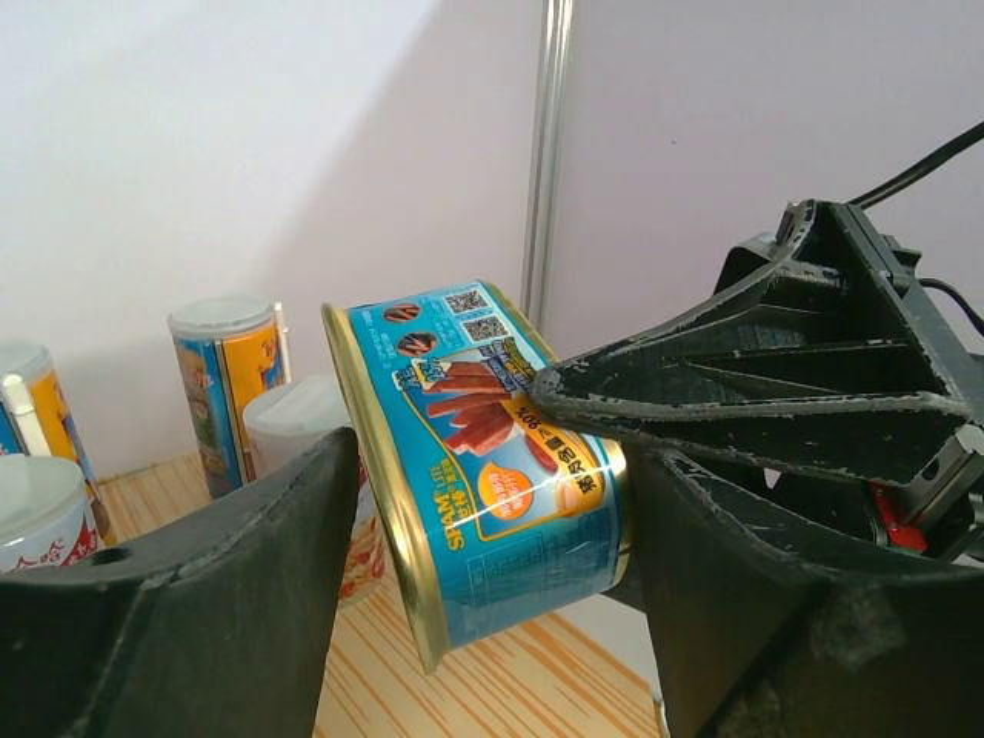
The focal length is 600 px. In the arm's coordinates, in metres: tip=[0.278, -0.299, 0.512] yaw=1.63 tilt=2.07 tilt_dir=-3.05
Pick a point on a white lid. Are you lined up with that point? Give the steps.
White lid: pixel (220, 315)
Going straight down, the gripper lands at: (487, 444)
Offset right in the picture ≈ -0.174 m
Offset up in the picture ≈ 0.243 m
Picture right, in the arm's axes = (cos(yaw), sin(yaw)) = (cos(1.63), sin(1.63)) = (-0.059, 0.998)
Picture up, in the arm's axes = (-sin(yaw), cos(yaw)) = (-0.998, -0.059)
Move = offset right × picture right + offset up × picture up = -0.174 × (-0.059, 0.998) + 0.243 × (-0.998, -0.059) = (-0.232, -0.188) m
New position = tip + move = (0.278, -0.299) + (-0.232, -0.188) = (0.046, -0.487) m
Distance to move = √((-0.232)² + (-0.188)²) = 0.299 m
Lined up (within 0.02 m)? 0.299 ≥ 0.02, so no
